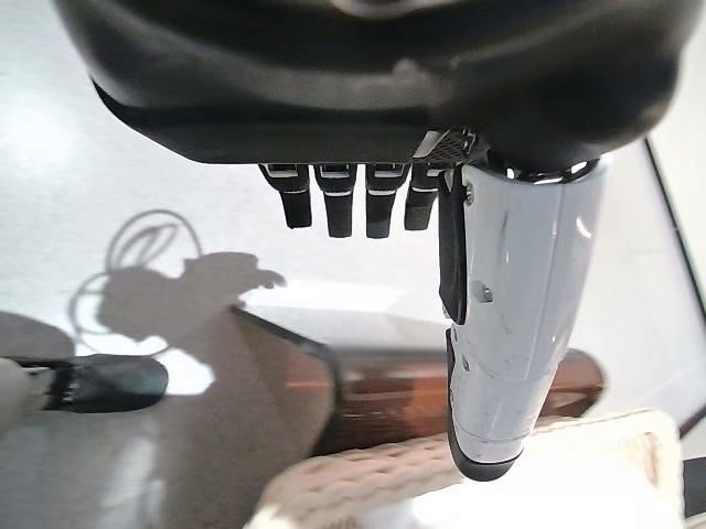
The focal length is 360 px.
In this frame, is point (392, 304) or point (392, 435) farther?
point (392, 304)

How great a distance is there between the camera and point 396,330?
2.110 ft

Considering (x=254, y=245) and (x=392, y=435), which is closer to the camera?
(x=392, y=435)

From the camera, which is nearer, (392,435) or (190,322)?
(392,435)

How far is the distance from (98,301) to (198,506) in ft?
0.961

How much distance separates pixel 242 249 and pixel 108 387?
0.239 m

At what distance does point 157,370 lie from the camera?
0.465 meters

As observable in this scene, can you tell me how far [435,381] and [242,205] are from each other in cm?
44.9

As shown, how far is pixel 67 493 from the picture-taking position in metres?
0.407

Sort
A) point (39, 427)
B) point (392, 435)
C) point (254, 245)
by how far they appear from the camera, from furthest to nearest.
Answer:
point (254, 245)
point (39, 427)
point (392, 435)

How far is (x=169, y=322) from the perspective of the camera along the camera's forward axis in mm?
488

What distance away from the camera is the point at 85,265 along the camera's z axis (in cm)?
46.0

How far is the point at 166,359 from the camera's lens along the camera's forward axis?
0.477 metres

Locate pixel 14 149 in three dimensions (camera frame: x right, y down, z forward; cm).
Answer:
(-44.2, -14.2, 45.1)

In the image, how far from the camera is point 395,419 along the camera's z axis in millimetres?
206

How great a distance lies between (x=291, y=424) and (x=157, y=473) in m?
0.174

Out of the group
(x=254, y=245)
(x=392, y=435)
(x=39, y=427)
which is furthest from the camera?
(x=254, y=245)

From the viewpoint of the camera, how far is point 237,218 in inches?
21.98

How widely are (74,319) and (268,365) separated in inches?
9.83

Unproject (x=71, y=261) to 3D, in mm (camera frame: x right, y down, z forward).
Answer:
(-370, 1, 454)

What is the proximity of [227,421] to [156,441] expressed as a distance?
8.6 cm

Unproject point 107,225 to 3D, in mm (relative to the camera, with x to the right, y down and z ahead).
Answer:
(-341, -47, 479)

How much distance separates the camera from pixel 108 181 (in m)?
0.489
